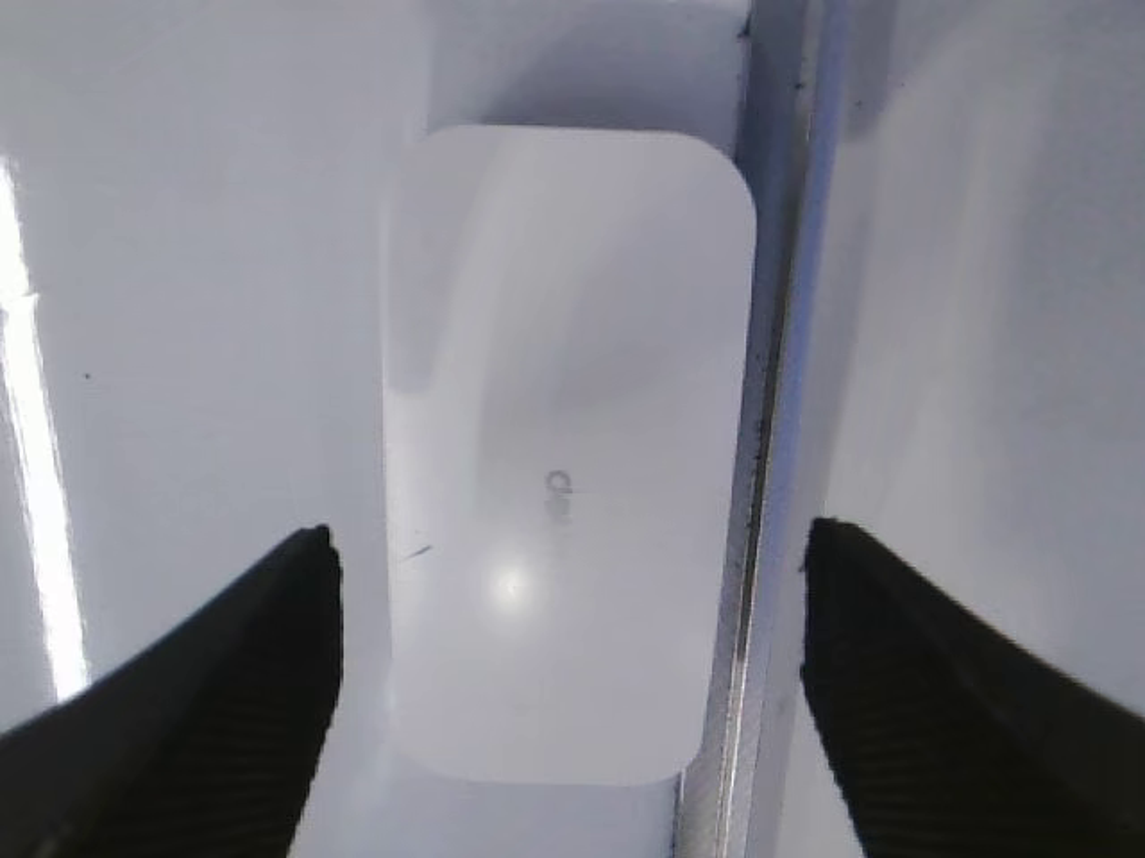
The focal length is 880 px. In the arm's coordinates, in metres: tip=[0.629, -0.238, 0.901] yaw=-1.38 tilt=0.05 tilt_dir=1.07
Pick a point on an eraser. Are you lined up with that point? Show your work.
Eraser: at (564, 358)
Spot straight below the gripper: (573, 454)
Gap right in the picture ≈ -0.001 m
Gap up in the picture ≈ 0.019 m
Picture right, in the arm's axes = (cos(yaw), sin(yaw)) = (cos(-1.38), sin(-1.38)) = (0.190, -0.982)
Picture up, in the arm's axes = (-sin(yaw), cos(yaw)) = (0.982, 0.190)
Move = gap right * picture right + gap up * picture up = -0.001 * (0.190, -0.982) + 0.019 * (0.982, 0.190) = (0.018, 0.005) m
Goal = tip + move = (0.629, -0.238) + (0.018, 0.005) = (0.647, -0.233) m
Length of the move = sqrt(0.018^2 + 0.005^2) = 0.019 m
Lined up (within 0.02 m)? 0.019 < 0.02, so yes
